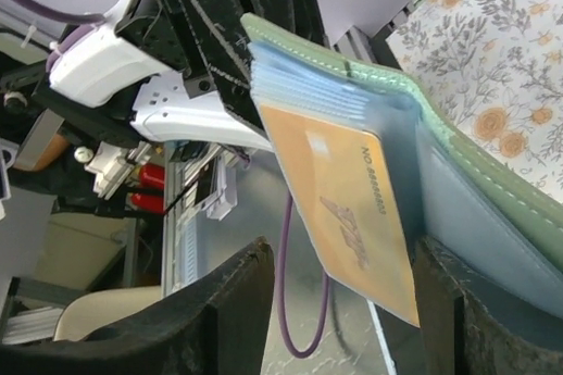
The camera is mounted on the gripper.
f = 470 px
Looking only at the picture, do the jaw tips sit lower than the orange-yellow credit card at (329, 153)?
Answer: yes
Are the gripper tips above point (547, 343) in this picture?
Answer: yes
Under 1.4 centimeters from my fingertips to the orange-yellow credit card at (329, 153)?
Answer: no
